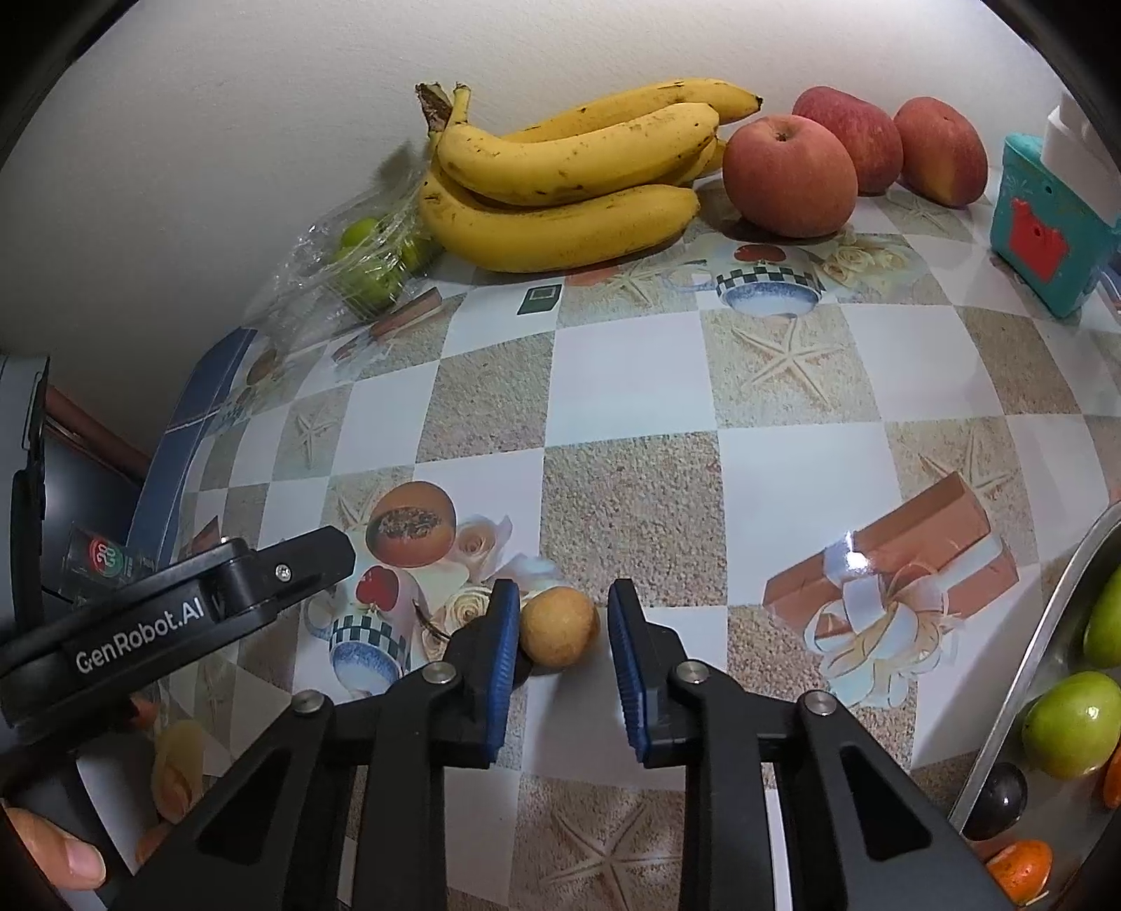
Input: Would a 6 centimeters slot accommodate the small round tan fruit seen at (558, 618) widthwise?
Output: yes
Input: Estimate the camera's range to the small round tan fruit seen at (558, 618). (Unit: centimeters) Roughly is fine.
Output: 12 centimeters
